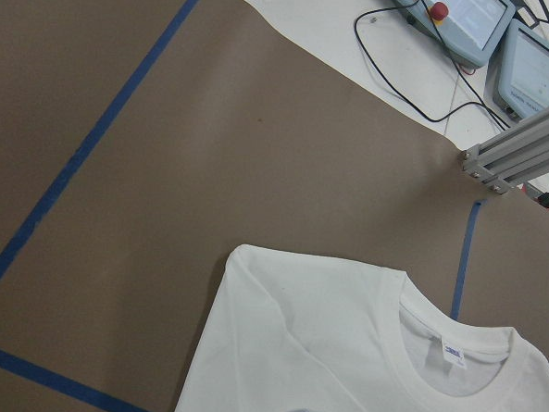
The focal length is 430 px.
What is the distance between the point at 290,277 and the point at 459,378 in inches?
8.13

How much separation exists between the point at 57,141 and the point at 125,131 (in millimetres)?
54

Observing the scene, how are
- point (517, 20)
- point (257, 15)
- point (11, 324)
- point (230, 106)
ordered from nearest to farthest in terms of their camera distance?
point (11, 324) → point (230, 106) → point (257, 15) → point (517, 20)

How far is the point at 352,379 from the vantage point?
0.387 meters

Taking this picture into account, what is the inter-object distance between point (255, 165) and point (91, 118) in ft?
0.495

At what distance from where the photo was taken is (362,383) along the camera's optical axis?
389 millimetres

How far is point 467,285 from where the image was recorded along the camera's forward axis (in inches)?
18.69

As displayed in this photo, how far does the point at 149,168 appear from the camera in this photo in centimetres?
38.0

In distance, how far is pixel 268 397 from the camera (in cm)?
35.3

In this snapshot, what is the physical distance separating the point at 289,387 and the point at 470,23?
70.8 cm

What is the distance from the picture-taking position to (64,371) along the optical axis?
1.007 ft

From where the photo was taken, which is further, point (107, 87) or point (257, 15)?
point (257, 15)

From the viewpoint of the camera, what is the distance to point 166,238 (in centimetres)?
36.5

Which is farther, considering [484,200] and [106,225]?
[484,200]

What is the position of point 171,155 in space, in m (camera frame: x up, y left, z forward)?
(0.046, 0.093, 0.391)

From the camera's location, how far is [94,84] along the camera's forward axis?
15.15 inches

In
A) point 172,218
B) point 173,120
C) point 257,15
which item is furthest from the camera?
point 257,15

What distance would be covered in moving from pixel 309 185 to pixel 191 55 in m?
0.176

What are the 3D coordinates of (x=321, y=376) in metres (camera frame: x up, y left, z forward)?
(-0.150, -0.042, 0.377)

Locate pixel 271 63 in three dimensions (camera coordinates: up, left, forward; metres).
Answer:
(0.155, 0.003, 0.469)

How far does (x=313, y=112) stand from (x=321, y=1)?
31.0 cm

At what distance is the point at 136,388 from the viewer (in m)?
0.321

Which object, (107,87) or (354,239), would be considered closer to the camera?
(107,87)
